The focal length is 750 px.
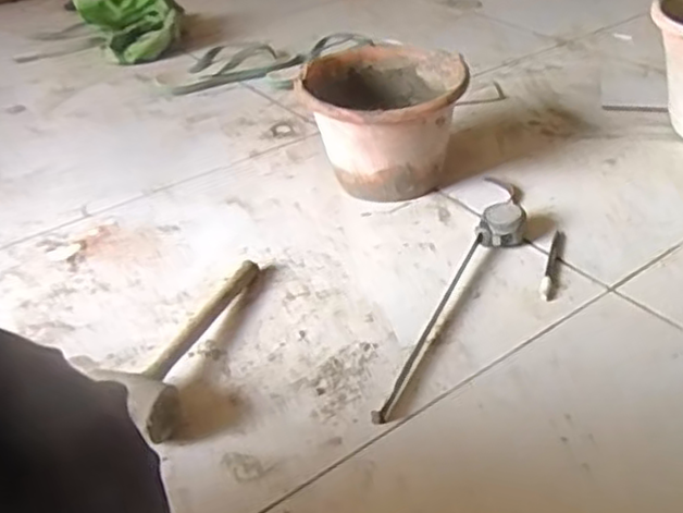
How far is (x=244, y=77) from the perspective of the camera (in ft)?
5.348

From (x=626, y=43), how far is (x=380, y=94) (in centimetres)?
77.4

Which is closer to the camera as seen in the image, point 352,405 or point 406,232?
point 352,405

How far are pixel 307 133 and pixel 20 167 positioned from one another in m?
0.485

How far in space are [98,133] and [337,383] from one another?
85.8cm

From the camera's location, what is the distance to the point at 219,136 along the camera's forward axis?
4.563 ft

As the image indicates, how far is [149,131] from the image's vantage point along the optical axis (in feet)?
4.749

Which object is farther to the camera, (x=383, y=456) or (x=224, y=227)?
(x=224, y=227)

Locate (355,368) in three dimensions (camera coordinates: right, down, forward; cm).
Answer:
(1.8, 12.3, 82.3)

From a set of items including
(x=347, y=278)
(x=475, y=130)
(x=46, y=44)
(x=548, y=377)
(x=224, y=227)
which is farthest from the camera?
(x=46, y=44)

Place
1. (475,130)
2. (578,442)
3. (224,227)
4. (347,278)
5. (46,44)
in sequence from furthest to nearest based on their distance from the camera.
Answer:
(46,44), (475,130), (224,227), (347,278), (578,442)

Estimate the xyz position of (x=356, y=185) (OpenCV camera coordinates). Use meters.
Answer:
(0.027, -0.102, 1.120)

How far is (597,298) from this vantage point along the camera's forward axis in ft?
2.893

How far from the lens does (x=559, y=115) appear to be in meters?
1.332

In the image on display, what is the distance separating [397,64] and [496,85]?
33.5 centimetres

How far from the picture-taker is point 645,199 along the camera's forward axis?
1051 millimetres

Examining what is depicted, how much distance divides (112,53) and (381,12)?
67.4 centimetres

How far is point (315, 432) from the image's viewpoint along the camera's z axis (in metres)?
0.749

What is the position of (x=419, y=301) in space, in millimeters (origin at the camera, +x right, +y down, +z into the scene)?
(96, 54, 897)

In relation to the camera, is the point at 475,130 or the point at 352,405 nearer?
the point at 352,405

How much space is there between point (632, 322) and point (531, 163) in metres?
0.422

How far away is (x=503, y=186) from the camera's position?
1135mm

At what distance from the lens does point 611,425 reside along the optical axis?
70.1cm
